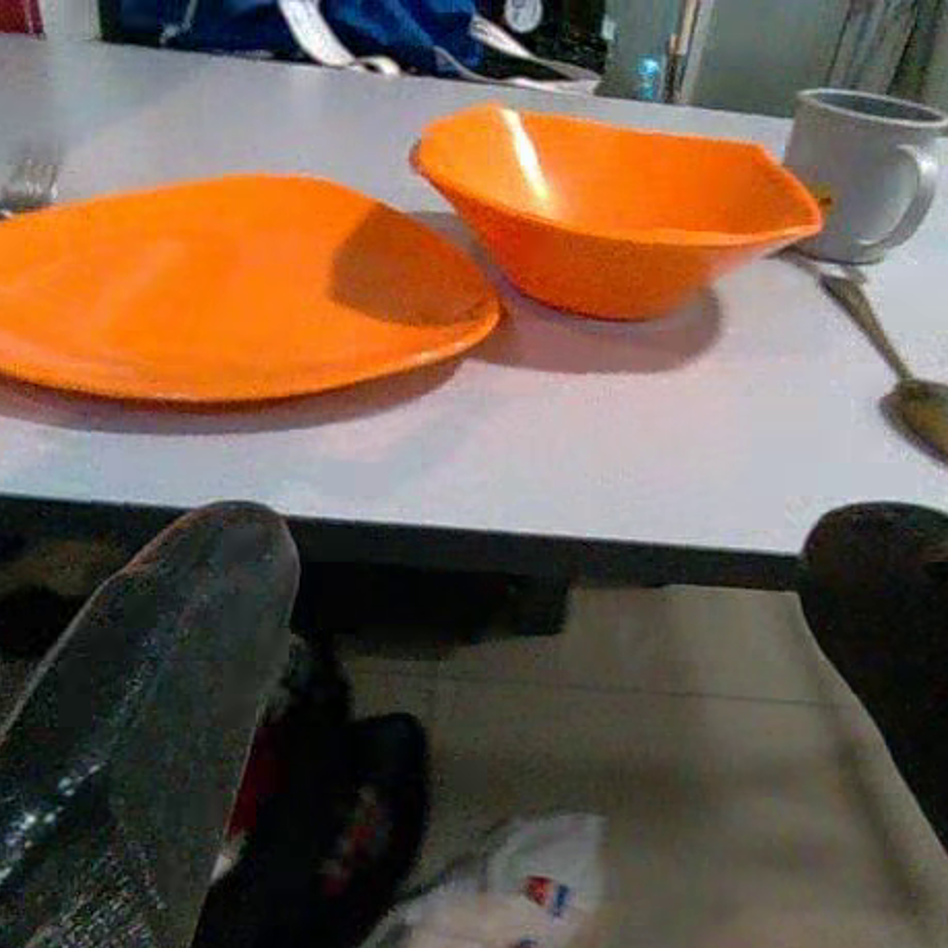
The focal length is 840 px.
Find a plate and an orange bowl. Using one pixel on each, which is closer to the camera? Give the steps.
Plate: at (236, 288), depth ~ 35.0 cm
Orange bowl: at (701, 211), depth ~ 42.4 cm
Comparison: 35.0 < 42.4
Answer: plate
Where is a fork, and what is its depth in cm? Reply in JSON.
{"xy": [29, 186], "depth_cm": 40.5}
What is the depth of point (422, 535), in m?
0.236
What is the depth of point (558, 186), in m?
0.437
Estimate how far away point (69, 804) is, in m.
0.054
